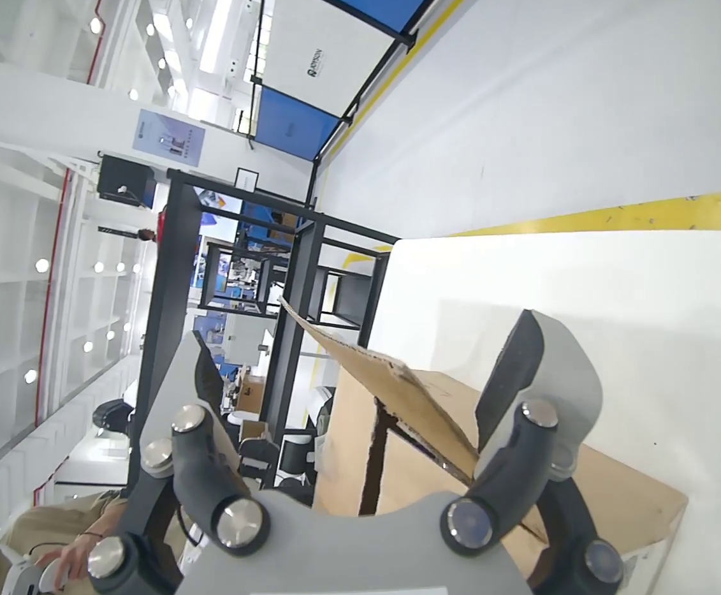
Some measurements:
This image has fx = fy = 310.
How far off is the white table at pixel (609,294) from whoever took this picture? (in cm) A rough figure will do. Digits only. 27
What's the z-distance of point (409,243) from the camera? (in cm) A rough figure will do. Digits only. 65
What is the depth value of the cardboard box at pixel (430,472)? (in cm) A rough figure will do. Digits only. 20
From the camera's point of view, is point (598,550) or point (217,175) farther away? point (217,175)
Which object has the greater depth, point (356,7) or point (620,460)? point (356,7)
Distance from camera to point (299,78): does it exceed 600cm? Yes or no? no
